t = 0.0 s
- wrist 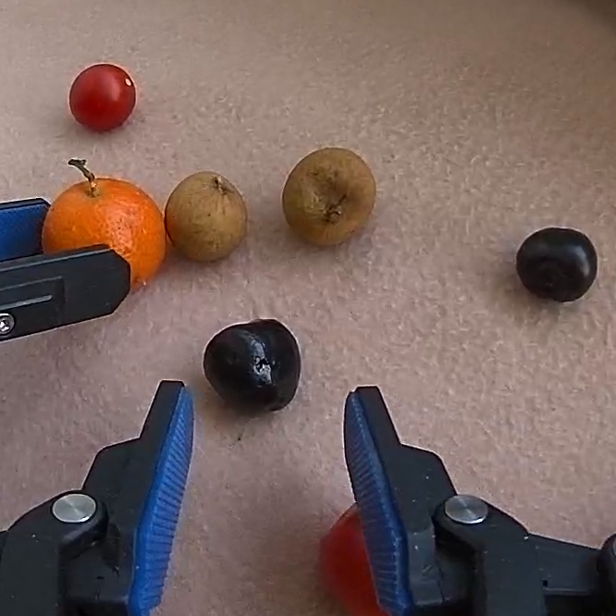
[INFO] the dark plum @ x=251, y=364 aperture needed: 1 in
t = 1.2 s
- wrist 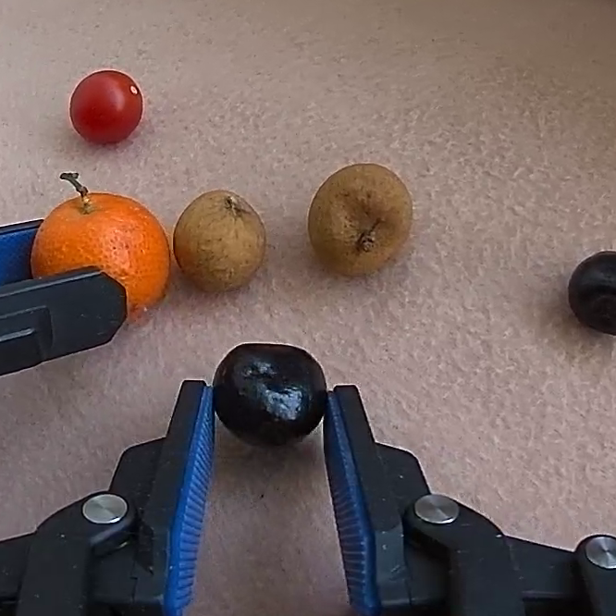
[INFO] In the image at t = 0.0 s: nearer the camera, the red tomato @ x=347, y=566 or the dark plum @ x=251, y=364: the red tomato
